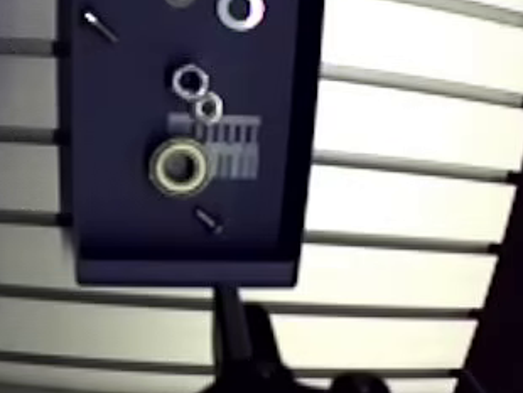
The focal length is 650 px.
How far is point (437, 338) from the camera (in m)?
0.416
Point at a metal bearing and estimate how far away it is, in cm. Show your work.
Location: (181, 164)
Opposite edges: (149, 167), (208, 167)
Span in pixels = 208 - 149 = 59 px
True span ≈ 3.2 cm
Depth = focal length × true span / span in pixels = 650 × 3.2 / 59 = 35.3 cm
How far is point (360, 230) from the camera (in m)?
0.382
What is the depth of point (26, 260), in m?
0.386
